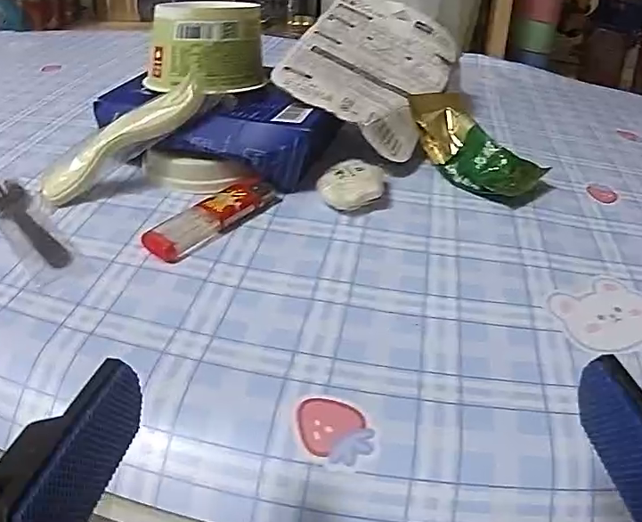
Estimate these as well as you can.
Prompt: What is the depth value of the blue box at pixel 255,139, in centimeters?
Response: 30.6

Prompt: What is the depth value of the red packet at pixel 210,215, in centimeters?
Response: 28.4

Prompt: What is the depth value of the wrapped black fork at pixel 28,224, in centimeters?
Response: 28.5

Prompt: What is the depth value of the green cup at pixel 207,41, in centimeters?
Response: 30.9

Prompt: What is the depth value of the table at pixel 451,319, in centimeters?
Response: 24.2

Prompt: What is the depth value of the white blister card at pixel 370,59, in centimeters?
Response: 37.7

